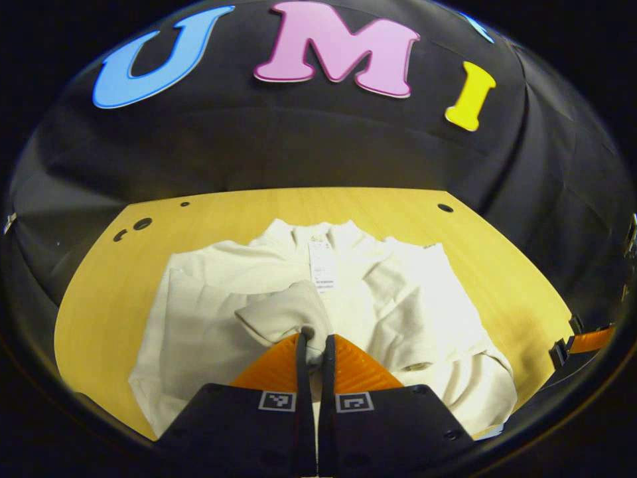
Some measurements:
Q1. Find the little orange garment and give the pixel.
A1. No little orange garment in this image.

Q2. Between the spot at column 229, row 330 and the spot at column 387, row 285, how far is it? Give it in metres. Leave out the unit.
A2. 0.214

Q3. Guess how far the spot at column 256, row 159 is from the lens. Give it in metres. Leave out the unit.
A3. 0.490

